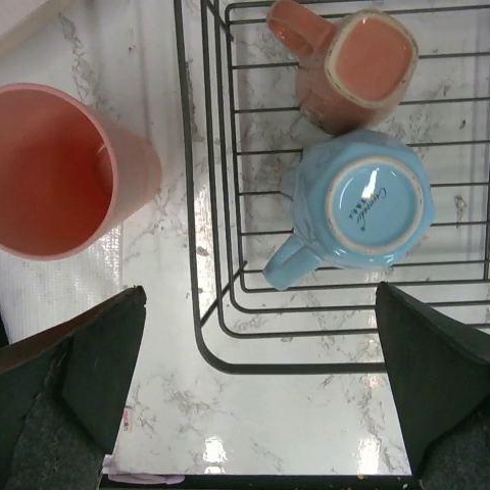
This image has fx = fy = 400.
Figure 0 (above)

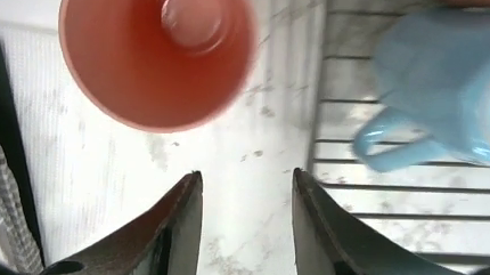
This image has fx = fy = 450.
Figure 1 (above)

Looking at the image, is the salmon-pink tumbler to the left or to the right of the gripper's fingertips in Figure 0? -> Left
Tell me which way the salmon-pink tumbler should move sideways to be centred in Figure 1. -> Right
